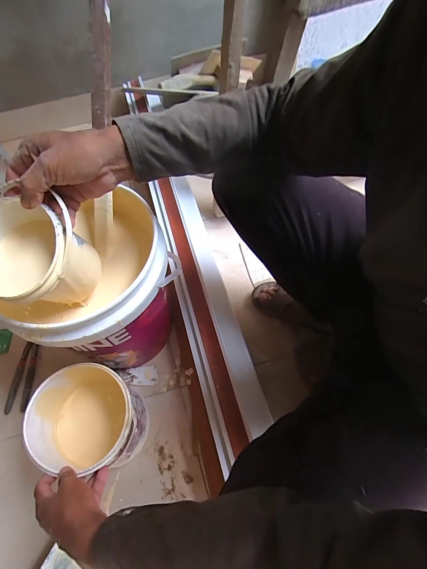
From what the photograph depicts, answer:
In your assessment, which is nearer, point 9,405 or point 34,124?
point 9,405

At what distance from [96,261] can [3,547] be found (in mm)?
605

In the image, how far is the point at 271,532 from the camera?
0.185 metres

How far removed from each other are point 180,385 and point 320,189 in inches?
19.15

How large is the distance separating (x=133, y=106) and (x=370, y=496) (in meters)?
1.260

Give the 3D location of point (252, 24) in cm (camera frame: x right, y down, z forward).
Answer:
(13.8, -99.0, 115.9)

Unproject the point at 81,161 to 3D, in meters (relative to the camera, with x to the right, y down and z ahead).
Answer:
(-0.143, -0.127, 0.285)

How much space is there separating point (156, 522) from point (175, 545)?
3.5cm

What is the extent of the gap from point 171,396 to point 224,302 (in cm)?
27.7

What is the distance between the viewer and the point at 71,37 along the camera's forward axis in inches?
35.37

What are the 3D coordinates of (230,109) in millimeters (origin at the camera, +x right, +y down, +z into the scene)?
(17, -208, 350)

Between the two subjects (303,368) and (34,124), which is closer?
(303,368)

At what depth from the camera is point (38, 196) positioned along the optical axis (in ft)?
0.946

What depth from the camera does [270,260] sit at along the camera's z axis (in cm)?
54.6

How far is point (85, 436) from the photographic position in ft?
1.530

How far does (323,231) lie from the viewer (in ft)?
1.509

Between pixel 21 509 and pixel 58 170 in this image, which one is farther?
pixel 21 509

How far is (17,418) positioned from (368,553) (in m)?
0.701

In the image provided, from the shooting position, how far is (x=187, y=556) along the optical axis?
19.0cm

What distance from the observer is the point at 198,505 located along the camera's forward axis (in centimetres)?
23.1

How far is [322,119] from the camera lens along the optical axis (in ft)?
1.022

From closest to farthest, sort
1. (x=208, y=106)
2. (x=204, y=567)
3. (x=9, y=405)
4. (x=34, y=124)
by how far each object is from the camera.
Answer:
(x=204, y=567) → (x=208, y=106) → (x=9, y=405) → (x=34, y=124)

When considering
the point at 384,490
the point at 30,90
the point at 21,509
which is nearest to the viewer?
the point at 384,490
